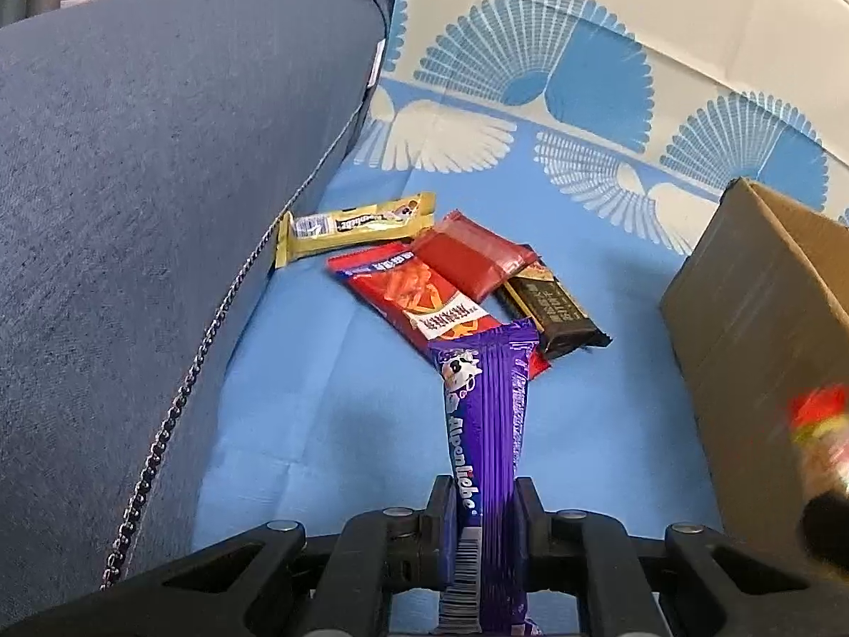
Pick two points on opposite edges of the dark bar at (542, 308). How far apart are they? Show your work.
Actual size ≈ 6.7 cm
Opposite edges: (513, 275), (578, 348)
Apparent size = √((578 - 513)² + (348 - 275)²) = 98 px
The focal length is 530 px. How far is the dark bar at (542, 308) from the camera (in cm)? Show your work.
Depth = focal length × actual size / apparent size = 530 × 6.7 / 98 = 36.2 cm
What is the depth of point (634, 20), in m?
0.508
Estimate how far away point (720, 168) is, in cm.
60.5
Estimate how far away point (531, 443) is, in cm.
28.4
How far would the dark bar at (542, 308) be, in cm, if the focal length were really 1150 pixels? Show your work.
Depth = focal length × actual size / apparent size = 1150 × 6.7 / 98 = 78.6 cm
